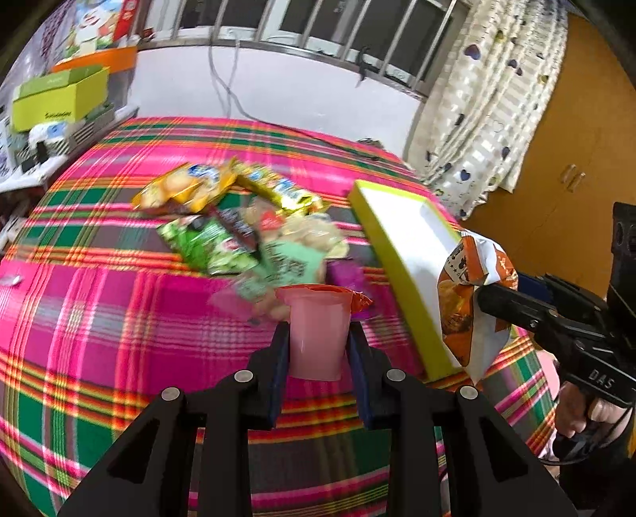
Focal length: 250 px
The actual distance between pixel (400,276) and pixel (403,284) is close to 0.01 m.
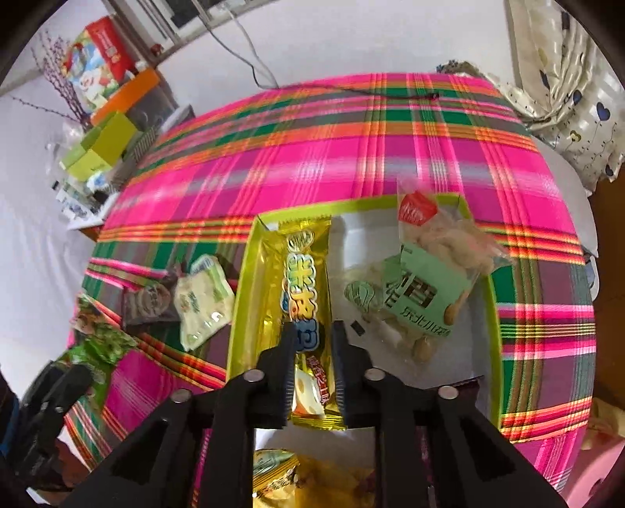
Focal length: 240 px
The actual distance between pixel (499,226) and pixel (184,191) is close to 0.37 m.
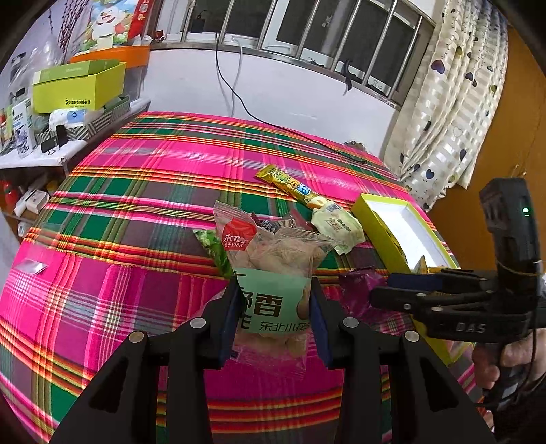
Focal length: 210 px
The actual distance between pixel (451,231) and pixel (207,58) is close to 1.34 m.
